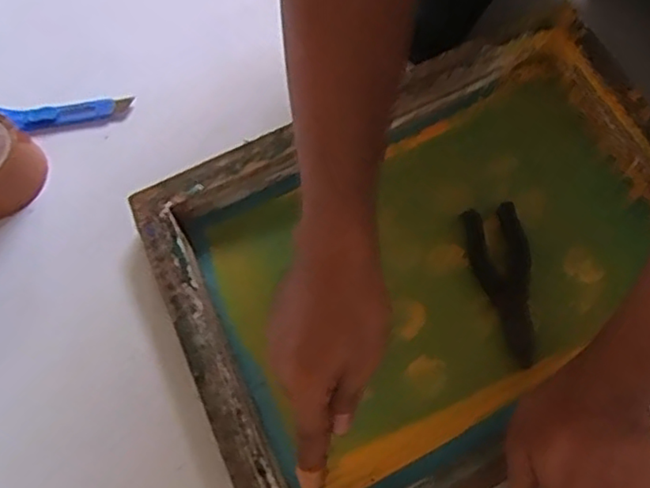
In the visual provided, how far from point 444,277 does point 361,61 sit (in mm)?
213

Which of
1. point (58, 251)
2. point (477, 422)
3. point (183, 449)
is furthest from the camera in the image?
point (58, 251)

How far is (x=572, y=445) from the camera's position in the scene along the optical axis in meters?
0.39

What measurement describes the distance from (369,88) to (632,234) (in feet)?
0.90

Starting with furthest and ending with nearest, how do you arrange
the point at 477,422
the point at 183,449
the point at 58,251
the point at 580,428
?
the point at 58,251 > the point at 183,449 > the point at 477,422 > the point at 580,428

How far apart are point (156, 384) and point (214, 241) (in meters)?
0.13

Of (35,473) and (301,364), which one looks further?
(35,473)

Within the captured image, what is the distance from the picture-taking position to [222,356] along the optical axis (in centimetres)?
49.9

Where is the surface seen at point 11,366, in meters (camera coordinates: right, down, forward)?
(-0.272, 0.109, 0.579)

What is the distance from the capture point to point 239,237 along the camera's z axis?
0.57 m

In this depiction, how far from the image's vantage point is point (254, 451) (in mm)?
462

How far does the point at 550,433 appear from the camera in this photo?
0.40m

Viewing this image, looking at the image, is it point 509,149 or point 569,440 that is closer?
point 569,440

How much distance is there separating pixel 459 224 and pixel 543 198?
8.4 centimetres

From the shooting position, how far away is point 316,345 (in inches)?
15.82

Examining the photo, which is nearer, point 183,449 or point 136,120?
point 183,449

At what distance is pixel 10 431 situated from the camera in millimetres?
549

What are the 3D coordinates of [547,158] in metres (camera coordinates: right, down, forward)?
(0.214, -0.082, 0.552)

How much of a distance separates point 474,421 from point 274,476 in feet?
0.53

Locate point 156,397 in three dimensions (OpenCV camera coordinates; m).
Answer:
(-0.142, 0.133, 0.549)

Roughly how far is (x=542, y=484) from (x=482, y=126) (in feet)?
1.07

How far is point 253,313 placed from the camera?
54.5 centimetres

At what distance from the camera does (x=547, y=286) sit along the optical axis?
20.47 inches
